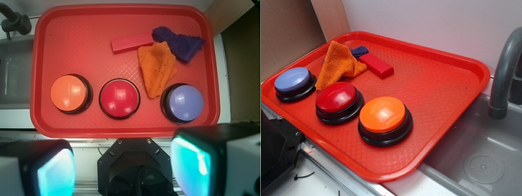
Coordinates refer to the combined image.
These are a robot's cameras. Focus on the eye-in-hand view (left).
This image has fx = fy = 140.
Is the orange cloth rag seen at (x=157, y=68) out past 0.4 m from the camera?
no
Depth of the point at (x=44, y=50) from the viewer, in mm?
302 mm
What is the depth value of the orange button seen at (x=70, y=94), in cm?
26.3 cm
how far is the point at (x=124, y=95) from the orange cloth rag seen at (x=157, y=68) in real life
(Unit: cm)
8.2 cm
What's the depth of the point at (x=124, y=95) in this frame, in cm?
26.5 cm
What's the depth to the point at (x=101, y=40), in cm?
30.7 cm
